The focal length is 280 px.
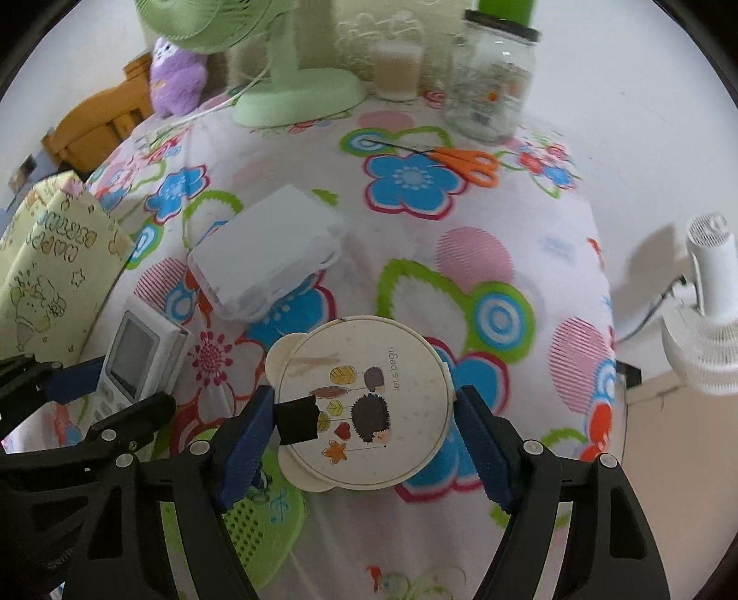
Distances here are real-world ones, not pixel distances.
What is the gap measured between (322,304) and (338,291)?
12mm

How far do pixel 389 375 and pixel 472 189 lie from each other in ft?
0.56

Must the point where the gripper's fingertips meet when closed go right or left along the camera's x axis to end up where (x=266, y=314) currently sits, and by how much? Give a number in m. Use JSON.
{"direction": "left", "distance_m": 0.054}

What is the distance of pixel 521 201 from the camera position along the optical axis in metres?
0.20

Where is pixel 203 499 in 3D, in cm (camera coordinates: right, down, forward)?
(-4.0, 4.5, 5.1)

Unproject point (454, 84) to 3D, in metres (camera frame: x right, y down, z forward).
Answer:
(0.085, -0.224, 0.197)

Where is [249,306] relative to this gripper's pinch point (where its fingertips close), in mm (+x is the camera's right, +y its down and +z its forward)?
(-59, -41, 4)

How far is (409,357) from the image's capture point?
0.386ft

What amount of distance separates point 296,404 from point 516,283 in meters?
0.15

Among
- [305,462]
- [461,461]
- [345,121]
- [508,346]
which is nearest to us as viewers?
[305,462]

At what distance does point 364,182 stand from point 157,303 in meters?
0.18

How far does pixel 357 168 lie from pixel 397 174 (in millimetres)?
33

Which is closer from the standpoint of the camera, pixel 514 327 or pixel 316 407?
pixel 316 407

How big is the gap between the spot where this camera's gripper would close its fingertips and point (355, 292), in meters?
0.06

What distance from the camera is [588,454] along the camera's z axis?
0.383 ft

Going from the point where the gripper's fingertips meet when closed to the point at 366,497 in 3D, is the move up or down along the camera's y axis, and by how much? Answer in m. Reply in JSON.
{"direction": "down", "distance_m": 0.050}

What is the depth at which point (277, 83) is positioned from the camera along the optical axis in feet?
0.82

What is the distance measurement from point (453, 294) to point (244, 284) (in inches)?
4.52

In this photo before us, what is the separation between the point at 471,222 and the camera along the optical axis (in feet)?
0.61

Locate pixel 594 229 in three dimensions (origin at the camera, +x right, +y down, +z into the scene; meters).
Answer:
(0.210, -0.080, 0.191)

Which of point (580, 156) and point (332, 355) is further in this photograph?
point (580, 156)

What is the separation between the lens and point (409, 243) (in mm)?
176

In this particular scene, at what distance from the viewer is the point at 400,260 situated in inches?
6.70

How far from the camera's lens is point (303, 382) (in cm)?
11.4

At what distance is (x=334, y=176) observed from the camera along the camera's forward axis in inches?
8.08

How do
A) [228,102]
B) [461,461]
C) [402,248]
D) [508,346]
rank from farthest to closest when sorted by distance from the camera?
[228,102], [402,248], [508,346], [461,461]

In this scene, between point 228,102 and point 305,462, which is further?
point 228,102
